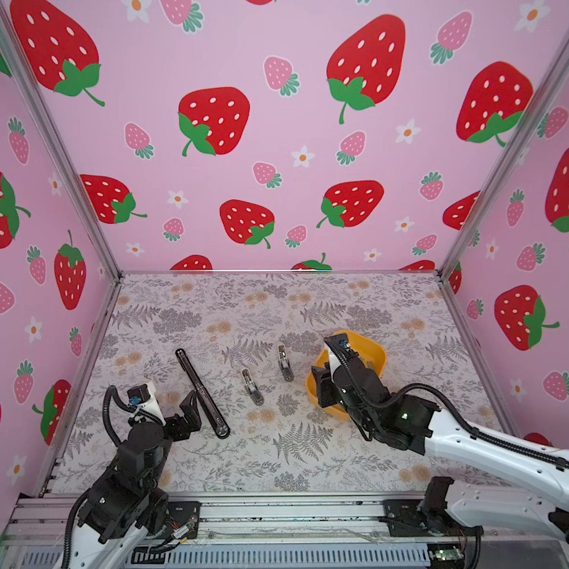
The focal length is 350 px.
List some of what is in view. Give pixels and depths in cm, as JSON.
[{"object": "beige mini stapler", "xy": [284, 363], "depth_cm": 98.7}]
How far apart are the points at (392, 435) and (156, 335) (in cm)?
75.5
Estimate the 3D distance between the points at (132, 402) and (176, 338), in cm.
43.5
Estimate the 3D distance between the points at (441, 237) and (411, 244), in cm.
9.5
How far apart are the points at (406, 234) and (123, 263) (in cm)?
98.8
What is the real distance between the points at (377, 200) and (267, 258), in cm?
40.7
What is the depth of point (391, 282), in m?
1.22
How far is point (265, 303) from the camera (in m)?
1.16
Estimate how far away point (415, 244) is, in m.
1.19
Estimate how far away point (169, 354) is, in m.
1.03
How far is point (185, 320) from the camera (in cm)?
111.0
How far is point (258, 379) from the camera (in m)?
0.97
